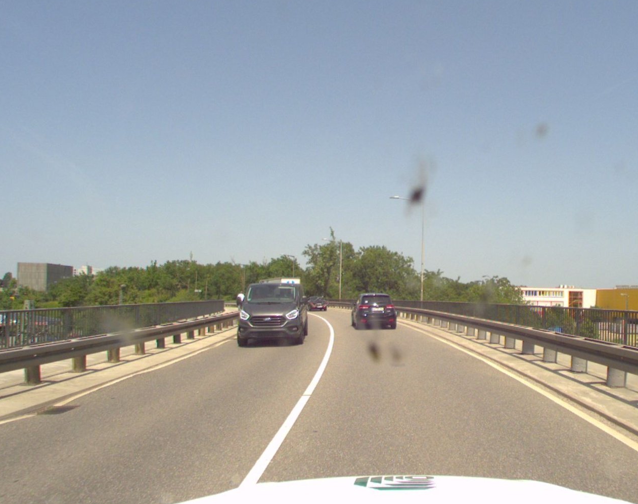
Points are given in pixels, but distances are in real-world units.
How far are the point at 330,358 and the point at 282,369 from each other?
69.1 inches

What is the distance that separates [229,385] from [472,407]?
4.28 meters

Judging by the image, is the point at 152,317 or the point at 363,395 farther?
the point at 152,317

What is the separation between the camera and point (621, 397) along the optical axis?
5.95 meters

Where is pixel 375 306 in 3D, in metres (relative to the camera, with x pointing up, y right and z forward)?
(-2.24, 2.42, 20.25)

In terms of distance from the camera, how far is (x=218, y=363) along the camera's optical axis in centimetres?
1179

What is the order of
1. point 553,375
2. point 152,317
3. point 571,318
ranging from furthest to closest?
1. point 152,317
2. point 571,318
3. point 553,375

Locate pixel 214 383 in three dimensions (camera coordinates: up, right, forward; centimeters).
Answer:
(-233, -181, 894)

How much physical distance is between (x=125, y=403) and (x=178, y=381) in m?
1.85

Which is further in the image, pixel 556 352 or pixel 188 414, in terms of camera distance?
pixel 556 352

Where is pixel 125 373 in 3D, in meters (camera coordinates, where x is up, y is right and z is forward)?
(-2.41, -3.77, 10.20)

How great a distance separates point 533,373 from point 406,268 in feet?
191

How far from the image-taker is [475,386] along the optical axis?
24.8 feet

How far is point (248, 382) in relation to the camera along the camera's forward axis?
8.91 metres

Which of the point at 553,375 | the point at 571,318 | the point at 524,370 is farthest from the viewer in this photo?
the point at 571,318

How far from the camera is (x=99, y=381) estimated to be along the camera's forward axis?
9.32 metres

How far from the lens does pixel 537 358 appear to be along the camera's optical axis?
9.85 meters

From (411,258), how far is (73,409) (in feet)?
203

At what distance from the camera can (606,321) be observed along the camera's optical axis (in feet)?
39.2

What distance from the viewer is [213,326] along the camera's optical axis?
18.2m

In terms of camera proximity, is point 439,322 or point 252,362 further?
point 439,322

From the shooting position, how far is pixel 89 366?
35.0 feet

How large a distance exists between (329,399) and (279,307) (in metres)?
8.83
